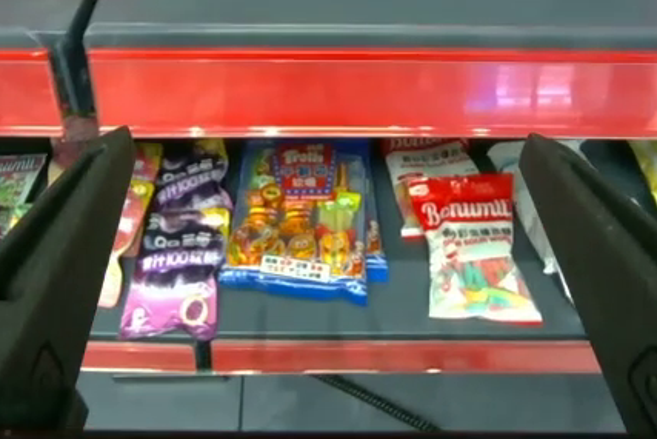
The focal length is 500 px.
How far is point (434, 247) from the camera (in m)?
0.57
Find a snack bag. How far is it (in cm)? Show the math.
Pixel: (463, 205)
Edge pixels: (462, 177), (485, 318)
Apparent size = sqrt((485 - 462)^2 + (318 - 177)^2) = 143 px
Real size ≈ 16.7 cm
Distance = focal length * real size / apparent size = 500 * 16.7 / 143 = 58.4 cm
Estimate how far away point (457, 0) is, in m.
0.23
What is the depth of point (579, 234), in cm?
10.0
